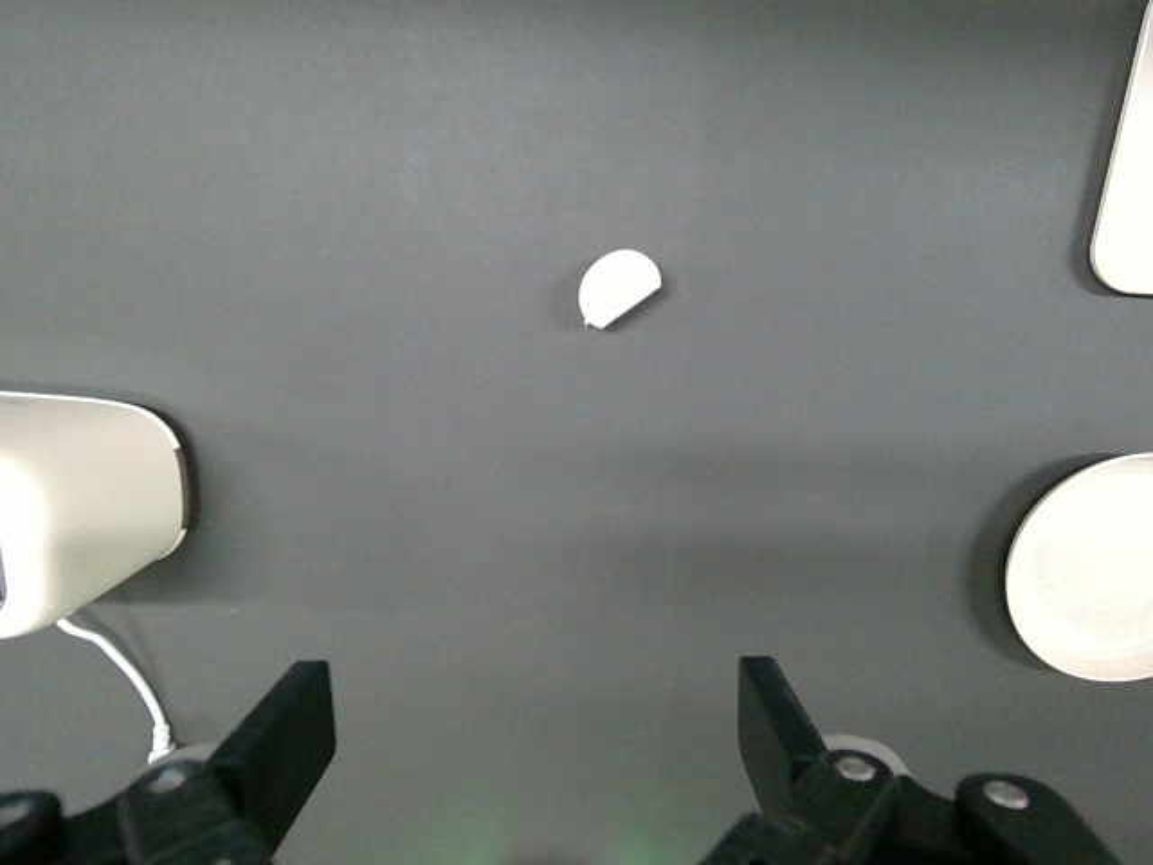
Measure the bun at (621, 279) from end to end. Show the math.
Real span ≈ 6.4 cm
Edge pixels: (580, 311), (649, 259)
Span in the image = sqrt((649 - 580)^2 + (311 - 259)^2) = 86 px
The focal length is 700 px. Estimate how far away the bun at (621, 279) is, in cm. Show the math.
Distance = focal length * real span / span in the image = 700 * 6.4 / 86 = 52.1 cm
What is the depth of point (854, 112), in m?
0.504
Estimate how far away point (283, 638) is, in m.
0.616
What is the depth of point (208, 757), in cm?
11.6
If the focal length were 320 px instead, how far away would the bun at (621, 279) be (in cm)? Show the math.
Distance = focal length * real span / span in the image = 320 * 6.4 / 86 = 23.8 cm
